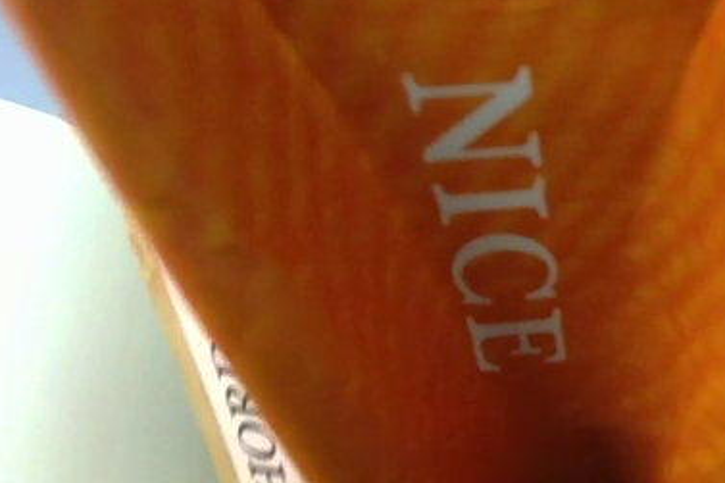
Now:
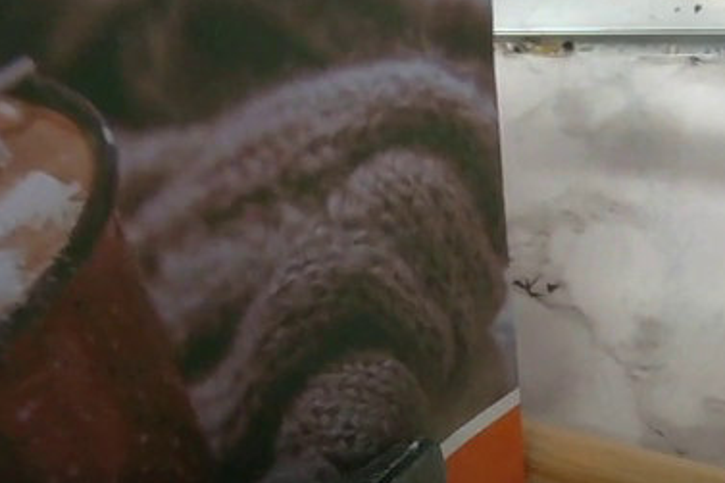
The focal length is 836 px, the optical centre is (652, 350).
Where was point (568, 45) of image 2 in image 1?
hidden
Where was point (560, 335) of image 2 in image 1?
hidden
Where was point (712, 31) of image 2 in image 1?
hidden
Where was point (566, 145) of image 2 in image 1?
hidden
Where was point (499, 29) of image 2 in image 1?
hidden
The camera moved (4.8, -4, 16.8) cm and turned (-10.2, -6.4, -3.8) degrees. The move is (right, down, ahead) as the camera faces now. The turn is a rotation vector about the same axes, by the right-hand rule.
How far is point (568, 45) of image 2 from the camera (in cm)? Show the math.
Match in image 1: hidden, so can't triangulate
Depth by eye ≈ 26.2 cm
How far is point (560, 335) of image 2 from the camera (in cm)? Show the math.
Match in image 1: hidden, so can't triangulate
Depth by eye ≈ 24.6 cm
